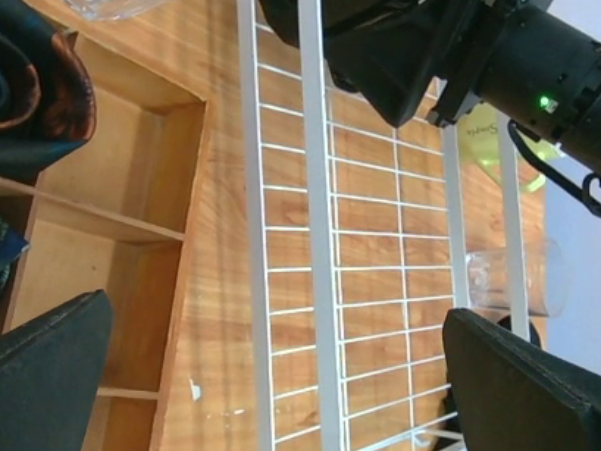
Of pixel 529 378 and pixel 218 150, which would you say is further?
pixel 218 150

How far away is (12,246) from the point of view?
206 mm

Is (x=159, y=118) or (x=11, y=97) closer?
(x=11, y=97)

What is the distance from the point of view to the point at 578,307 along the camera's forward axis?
0.864 metres

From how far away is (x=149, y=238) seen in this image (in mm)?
311

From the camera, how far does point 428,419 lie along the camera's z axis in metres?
0.569

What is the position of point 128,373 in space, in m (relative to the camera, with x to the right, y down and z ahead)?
(-0.094, 0.081, 0.308)

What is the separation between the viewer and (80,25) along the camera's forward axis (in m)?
0.274

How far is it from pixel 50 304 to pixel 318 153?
162 millimetres

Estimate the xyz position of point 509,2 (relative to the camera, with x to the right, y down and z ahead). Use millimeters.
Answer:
(104, -111, 292)

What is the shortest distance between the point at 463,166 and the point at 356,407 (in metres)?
0.326

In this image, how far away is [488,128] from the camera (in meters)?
0.602

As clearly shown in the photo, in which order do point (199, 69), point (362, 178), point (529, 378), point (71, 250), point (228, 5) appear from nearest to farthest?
point (529, 378) < point (71, 250) < point (199, 69) < point (228, 5) < point (362, 178)

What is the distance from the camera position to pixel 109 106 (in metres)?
0.331

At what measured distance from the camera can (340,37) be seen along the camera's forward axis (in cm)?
36.2

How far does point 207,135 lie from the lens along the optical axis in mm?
328

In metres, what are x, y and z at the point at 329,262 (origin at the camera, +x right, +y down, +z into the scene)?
(0.015, 0.019, 0.303)

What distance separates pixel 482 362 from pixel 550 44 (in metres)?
0.241

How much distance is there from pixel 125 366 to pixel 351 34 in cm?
23.7

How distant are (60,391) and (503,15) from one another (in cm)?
27.4

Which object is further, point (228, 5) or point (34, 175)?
point (228, 5)

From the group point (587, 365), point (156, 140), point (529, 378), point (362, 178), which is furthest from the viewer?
point (587, 365)

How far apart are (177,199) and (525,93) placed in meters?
0.199
